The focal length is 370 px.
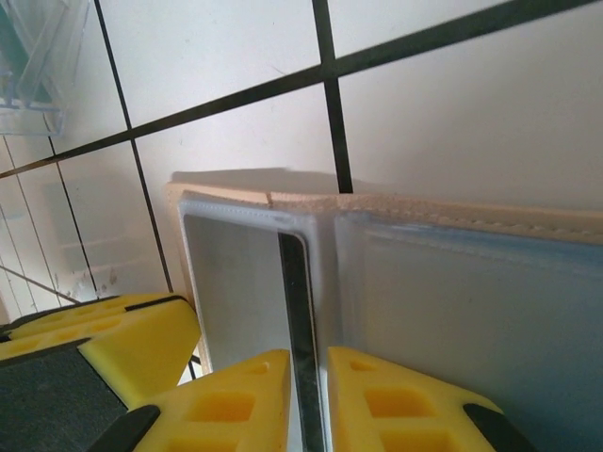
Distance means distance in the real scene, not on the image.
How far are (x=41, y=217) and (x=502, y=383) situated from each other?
11.98 inches

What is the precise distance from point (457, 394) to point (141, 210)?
0.140 meters

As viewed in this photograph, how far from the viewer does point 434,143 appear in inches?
2.78

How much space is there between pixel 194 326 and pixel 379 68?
0.110 m

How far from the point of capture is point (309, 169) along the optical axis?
0.093 metres

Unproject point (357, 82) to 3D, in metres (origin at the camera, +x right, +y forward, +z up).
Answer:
(0.012, 0.078, 0.031)

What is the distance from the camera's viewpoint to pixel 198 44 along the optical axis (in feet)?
0.350

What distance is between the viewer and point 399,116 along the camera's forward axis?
0.074 m

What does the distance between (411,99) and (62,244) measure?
0.262 m

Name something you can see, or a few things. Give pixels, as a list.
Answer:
- clear acrylic slotted rack (33, 66)

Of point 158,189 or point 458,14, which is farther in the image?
point 158,189

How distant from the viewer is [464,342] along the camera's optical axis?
0.072 metres

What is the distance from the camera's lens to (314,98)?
0.086 m

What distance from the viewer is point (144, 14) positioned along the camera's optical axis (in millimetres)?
120

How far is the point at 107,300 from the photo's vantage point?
155 millimetres

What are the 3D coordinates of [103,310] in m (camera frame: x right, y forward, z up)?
(-0.077, 0.144, -0.031)

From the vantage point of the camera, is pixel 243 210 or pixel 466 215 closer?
pixel 466 215

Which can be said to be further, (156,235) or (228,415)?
(156,235)
